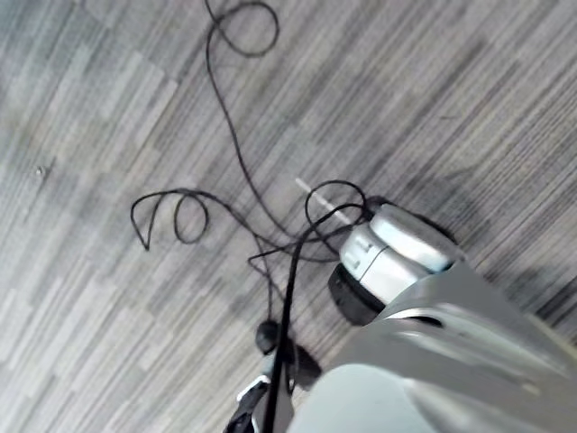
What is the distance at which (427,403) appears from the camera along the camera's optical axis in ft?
0.41

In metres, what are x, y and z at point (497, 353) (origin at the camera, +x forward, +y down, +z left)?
(0.174, 0.082, -0.128)

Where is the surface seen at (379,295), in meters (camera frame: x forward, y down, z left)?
(0.324, 0.084, -0.099)

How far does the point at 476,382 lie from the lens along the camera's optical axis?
143 millimetres

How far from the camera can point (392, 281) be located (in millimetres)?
305

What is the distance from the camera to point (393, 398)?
5.14 inches

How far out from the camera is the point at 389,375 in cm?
13.7

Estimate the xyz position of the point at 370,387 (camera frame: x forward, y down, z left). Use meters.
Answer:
(0.138, 0.082, -0.038)

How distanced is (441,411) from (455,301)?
11.3 centimetres

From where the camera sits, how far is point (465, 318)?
0.20 meters

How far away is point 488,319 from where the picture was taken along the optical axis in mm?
198

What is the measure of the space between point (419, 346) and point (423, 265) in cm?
14.9

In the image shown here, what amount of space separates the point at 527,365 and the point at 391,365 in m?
0.10

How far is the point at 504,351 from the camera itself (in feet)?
0.58

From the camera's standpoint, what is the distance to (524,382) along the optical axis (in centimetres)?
15.7

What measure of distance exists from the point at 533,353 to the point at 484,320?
32 millimetres
